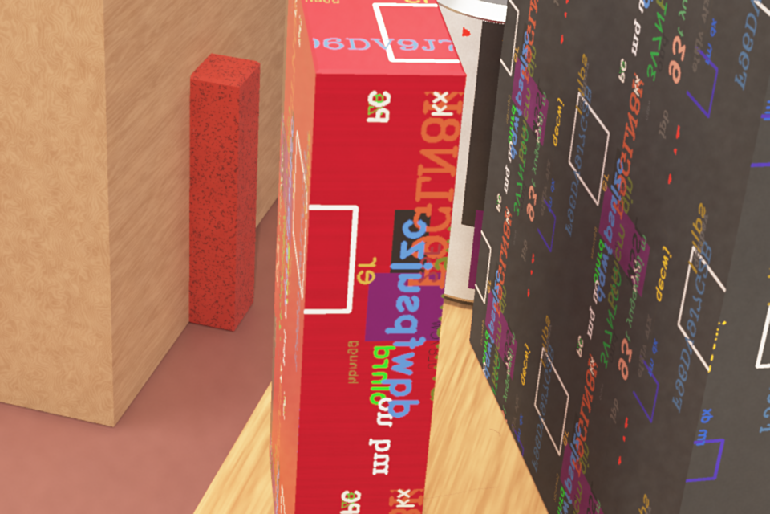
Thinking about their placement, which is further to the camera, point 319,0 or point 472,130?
point 472,130

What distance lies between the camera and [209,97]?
71.67 inches

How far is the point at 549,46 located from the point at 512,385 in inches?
4.74

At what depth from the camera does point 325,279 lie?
378mm

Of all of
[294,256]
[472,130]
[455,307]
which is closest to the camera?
[294,256]

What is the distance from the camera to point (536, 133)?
493 millimetres

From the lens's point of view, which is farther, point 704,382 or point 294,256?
point 294,256

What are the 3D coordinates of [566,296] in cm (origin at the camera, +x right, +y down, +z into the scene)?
(5.4, 1.2, 47.3)

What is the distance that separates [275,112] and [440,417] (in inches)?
65.79

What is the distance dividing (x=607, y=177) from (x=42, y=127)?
125.8cm

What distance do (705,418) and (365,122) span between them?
0.362 ft

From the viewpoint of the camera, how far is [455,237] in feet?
1.932

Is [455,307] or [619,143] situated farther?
[455,307]

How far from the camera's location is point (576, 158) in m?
0.458

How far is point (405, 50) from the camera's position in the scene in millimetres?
362

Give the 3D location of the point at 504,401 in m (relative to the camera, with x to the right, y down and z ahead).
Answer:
(0.041, 0.049, 0.543)

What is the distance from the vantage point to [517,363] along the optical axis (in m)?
0.525

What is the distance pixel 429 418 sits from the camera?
1.321 feet

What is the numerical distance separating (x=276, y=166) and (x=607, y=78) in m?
1.826

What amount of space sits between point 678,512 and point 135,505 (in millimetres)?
1341

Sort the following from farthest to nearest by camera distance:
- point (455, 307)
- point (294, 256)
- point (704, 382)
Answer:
point (455, 307)
point (294, 256)
point (704, 382)

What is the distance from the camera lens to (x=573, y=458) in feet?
1.555

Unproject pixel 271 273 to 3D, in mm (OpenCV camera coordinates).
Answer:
(-151, 22, 2104)
